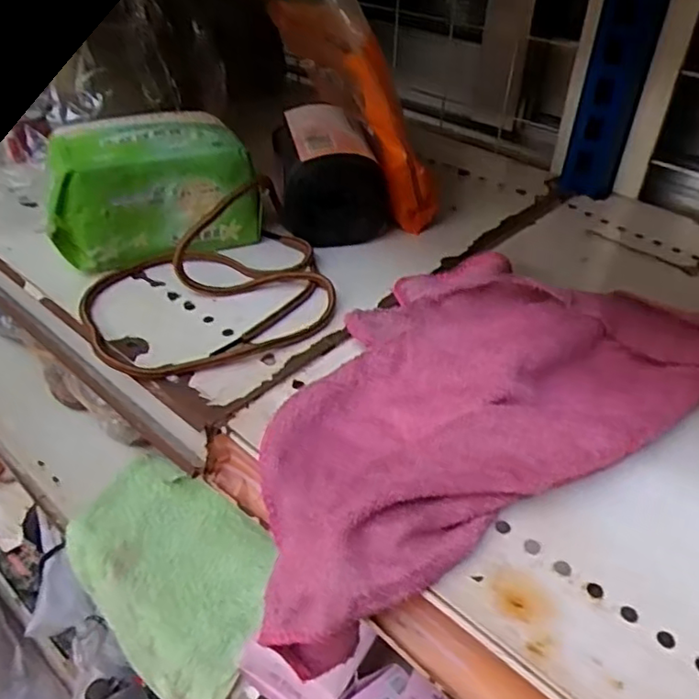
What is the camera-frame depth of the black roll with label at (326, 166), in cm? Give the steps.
Opposite edges: (326, 103), (326, 247)
True size parallel to the image plane ≈ 9.2 cm
Size in pixels = 247 - 103 = 144 px
Focal length ≈ 640 px
Distance from the camera = focal length · true size / size in pixels = 640 · 9.2 / 144 = 40.9 cm
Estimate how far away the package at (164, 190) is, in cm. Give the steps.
Opposite edges: (46, 199), (260, 197)
True size parallel to the image plane ≈ 12.8 cm
Size in pixels = √((260 - 46)² + (199 - 197)²) = 214 px
Distance from the camera = focal length · true size / size in pixels = 640 · 12.8 / 214 = 38.3 cm
